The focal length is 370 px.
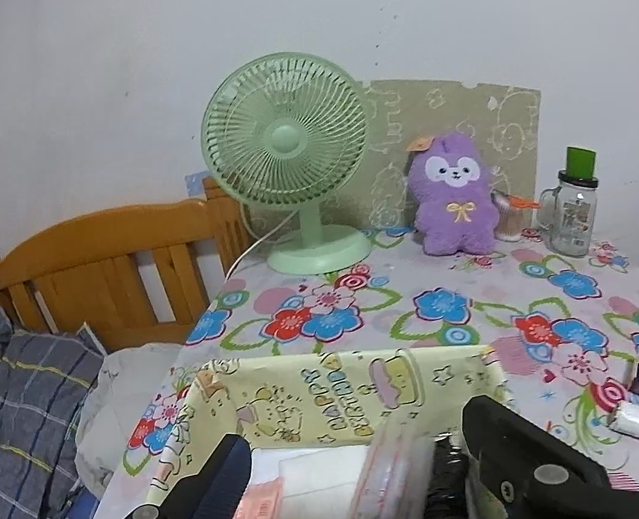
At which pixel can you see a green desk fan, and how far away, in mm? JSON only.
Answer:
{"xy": [292, 160], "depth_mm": 461}

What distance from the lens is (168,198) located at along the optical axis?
0.74m

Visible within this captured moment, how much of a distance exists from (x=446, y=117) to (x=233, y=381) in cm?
59.0

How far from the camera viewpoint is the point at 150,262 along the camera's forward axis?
2.620 ft

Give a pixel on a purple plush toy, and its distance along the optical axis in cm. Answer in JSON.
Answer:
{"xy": [452, 196], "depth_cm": 56.1}

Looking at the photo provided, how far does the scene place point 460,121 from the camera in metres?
0.62

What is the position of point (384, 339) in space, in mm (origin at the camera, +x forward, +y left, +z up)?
(399, -71, -87)

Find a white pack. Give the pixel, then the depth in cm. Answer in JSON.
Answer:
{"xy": [316, 498], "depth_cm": 20.3}

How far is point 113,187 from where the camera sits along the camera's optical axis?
0.74 m

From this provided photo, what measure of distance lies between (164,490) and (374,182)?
62.6 centimetres

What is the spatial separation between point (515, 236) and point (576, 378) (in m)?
0.37

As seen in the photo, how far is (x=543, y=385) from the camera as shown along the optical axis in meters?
0.29

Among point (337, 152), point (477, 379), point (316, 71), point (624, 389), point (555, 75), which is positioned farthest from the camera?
point (555, 75)

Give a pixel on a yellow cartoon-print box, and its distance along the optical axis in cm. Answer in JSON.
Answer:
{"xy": [342, 395], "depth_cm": 23.6}

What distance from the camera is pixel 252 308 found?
0.51 metres

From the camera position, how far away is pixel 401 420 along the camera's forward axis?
23.8cm

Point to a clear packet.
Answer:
(388,498)

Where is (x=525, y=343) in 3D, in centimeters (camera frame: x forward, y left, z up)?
(35.6, -22.5, -8.5)

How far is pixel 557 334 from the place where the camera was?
1.176 feet

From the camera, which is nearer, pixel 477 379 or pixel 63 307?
pixel 477 379

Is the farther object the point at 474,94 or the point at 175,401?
the point at 474,94

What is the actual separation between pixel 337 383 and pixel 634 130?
804mm
